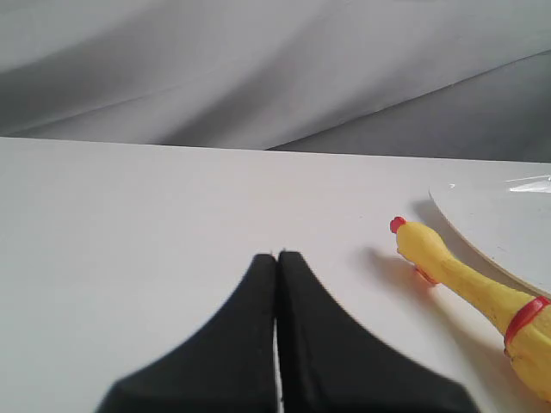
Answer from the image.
[INFO] the chicken near 521,316 lateral position vs fingertips: Right: 0.163 m
[INFO] the chicken near 521,316 ahead of fingertips along the gripper's axis: 0.137 m
